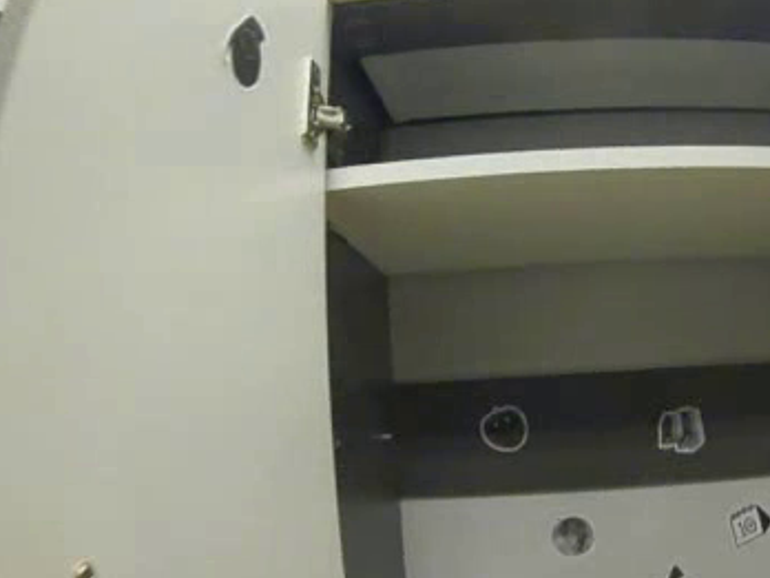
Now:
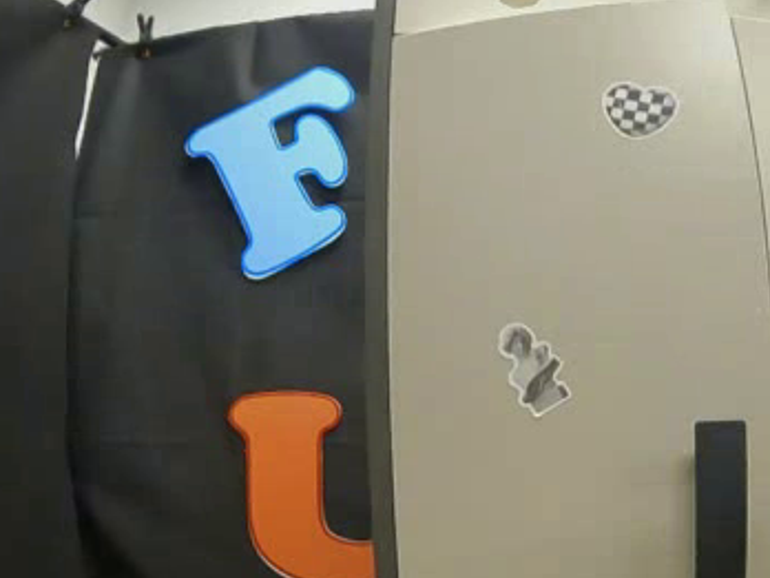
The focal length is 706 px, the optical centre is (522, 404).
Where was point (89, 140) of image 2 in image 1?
hidden
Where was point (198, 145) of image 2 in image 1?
hidden
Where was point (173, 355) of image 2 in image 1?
hidden
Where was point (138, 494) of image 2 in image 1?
hidden
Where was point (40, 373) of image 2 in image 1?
out of view
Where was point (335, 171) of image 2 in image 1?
hidden
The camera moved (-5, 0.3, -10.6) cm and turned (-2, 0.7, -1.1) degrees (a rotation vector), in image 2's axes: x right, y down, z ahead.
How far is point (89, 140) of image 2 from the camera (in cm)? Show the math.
Match in image 1: hidden, so can't triangulate
Estimated depth ~ 93.1 cm
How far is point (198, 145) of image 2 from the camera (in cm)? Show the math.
Match in image 1: hidden, so can't triangulate
Estimated depth ~ 96.7 cm
